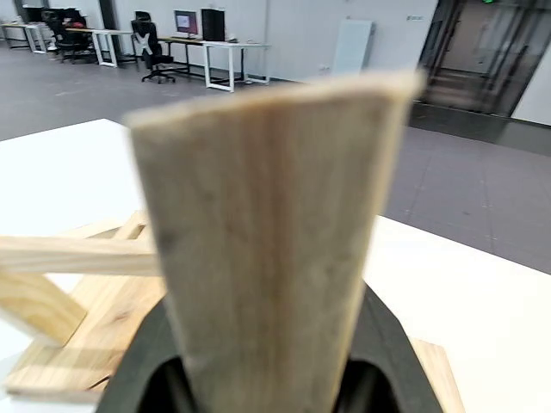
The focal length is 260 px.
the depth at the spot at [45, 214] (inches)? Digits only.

15.3

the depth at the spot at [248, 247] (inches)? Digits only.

1.9

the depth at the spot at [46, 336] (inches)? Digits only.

8.2

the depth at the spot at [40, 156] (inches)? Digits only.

21.5

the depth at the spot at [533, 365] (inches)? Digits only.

10.1

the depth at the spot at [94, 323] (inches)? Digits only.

9.4

